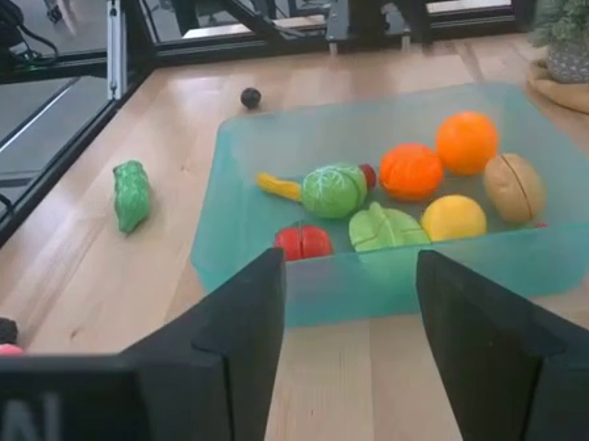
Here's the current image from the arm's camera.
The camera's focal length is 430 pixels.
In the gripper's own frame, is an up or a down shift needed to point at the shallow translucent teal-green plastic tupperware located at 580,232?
Down
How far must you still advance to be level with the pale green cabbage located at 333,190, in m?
0.214 m
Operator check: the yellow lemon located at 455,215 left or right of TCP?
Right
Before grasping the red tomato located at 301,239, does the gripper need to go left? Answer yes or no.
Yes
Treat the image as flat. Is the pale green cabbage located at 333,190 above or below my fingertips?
Above
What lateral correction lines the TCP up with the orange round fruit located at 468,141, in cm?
Right by 11.3 cm
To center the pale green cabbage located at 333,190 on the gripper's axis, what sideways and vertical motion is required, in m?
Right by 0.003 m; down by 0.052 m
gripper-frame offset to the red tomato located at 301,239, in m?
Left by 0.020 m; down by 0.068 m; forward by 0.161 m
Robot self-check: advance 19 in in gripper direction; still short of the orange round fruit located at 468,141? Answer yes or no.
No
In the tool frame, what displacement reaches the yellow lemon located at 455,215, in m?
Right by 0.084 m; down by 0.055 m; forward by 0.171 m
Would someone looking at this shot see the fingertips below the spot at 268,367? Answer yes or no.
No
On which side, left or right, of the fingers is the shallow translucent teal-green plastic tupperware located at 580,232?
Right
